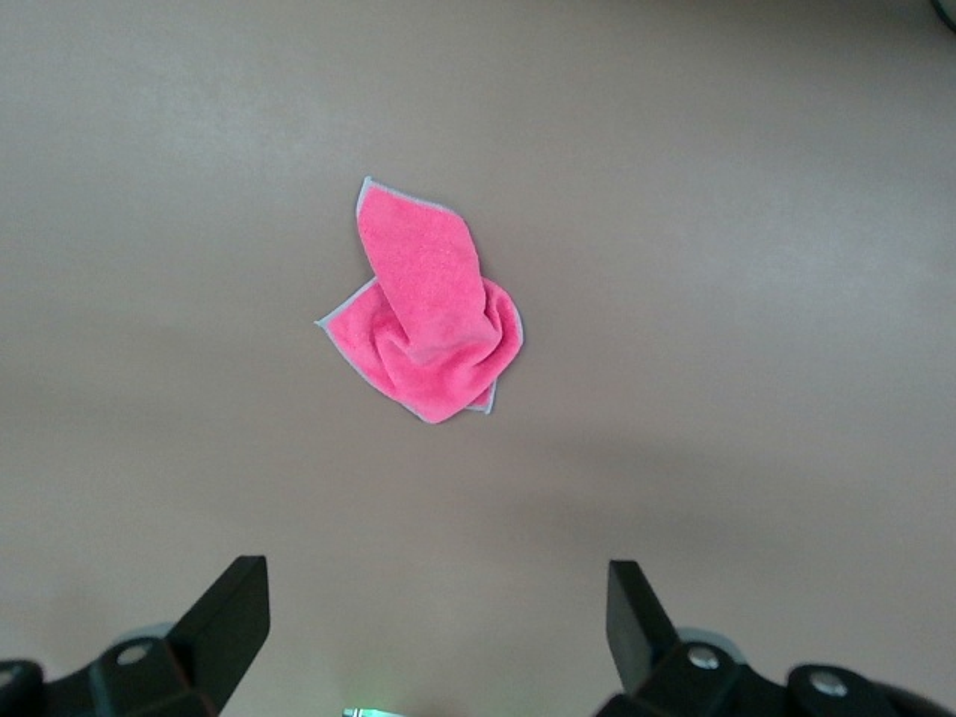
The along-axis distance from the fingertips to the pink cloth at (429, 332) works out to 40.3 cm.
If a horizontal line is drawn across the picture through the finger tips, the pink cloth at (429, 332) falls above it.
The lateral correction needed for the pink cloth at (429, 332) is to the left.
